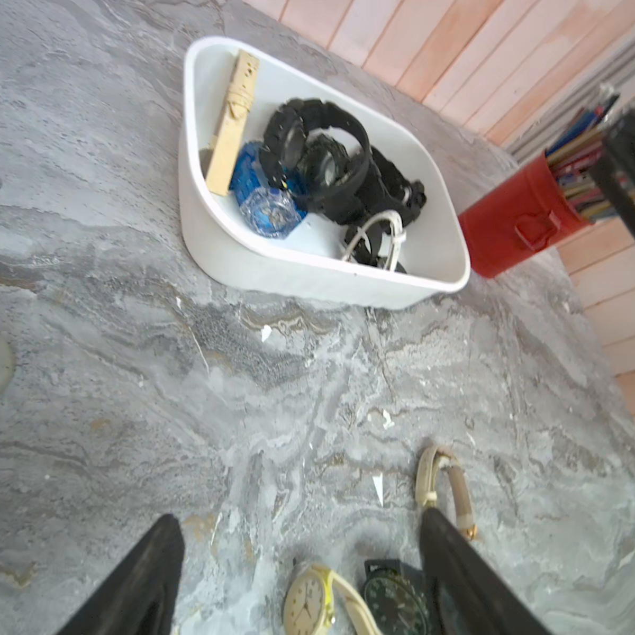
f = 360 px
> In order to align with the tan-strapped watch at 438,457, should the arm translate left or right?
right
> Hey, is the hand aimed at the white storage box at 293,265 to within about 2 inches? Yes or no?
yes
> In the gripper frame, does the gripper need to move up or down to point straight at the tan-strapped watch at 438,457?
down
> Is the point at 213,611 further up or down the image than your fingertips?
down
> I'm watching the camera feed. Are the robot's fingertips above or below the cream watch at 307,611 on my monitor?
above
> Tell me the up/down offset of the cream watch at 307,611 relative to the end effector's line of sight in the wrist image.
4.6 inches down
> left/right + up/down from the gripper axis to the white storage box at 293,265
0.2 inches left and 0.9 inches up
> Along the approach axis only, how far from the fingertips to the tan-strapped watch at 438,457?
approximately 5.7 inches
